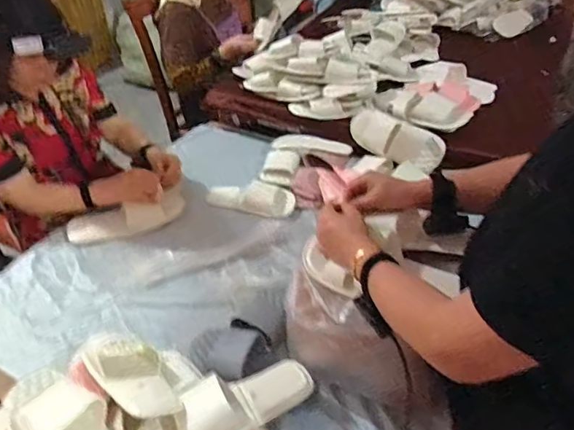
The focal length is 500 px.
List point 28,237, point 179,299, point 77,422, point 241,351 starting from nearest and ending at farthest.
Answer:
point 77,422
point 241,351
point 179,299
point 28,237

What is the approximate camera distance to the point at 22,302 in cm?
101.7

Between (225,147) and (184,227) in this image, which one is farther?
(225,147)

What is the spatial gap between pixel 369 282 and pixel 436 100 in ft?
2.516

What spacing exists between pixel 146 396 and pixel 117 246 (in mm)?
469

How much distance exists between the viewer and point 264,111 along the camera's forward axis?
1409 millimetres

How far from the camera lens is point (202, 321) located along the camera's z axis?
3.106ft

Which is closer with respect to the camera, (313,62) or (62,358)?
(62,358)

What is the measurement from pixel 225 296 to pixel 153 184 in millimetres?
365

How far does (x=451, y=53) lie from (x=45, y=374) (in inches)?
60.10

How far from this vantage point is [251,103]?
4.698ft

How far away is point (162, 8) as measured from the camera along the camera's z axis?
5.260ft

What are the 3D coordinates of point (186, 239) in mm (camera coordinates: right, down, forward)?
(-224, 52, 1140)

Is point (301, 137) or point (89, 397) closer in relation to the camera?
point (89, 397)

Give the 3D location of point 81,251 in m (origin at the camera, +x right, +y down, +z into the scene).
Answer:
(-0.447, 0.078, 1.117)

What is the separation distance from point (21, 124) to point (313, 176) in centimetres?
68.1

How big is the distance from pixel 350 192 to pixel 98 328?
543 millimetres

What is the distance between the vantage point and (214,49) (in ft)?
5.265

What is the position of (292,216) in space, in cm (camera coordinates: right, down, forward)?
(1.5, 0.2, 118.2)

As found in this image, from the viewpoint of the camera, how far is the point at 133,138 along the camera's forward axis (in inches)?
55.42

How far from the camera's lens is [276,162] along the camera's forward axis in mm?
1281

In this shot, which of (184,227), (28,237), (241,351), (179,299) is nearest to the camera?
(241,351)

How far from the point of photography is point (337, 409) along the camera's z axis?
826mm
